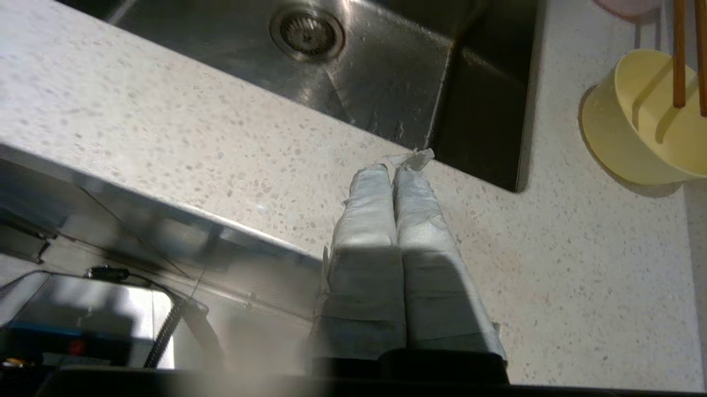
The point at (264, 143) has a depth from the camera of 229 millimetres.
The additional distance from the camera to the point at (596, 23), beyond the point at (658, 91), is 47 millimetres.
In the depth comparison of the point at (561, 32) and the point at (288, 135), the closer one is the point at (288, 135).
The straight-line distance between the point at (288, 135) and the point at (67, 171) is 130 millimetres.
Of the point at (576, 143) and the point at (67, 171), the camera is closer to the point at (67, 171).
The vector from the point at (658, 91) to the point at (561, 32) has a length of 101 millimetres.
